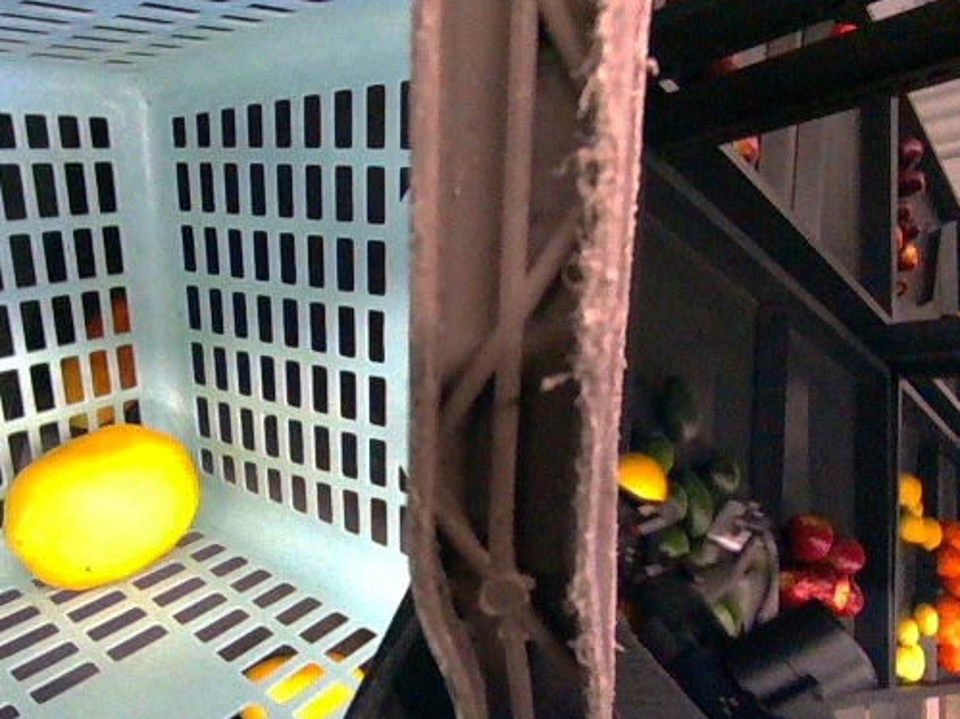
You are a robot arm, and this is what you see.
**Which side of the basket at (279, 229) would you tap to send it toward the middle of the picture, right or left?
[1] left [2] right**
1

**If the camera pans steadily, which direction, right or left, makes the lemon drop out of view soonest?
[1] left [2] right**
2

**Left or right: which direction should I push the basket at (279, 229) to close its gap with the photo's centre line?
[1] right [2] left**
1

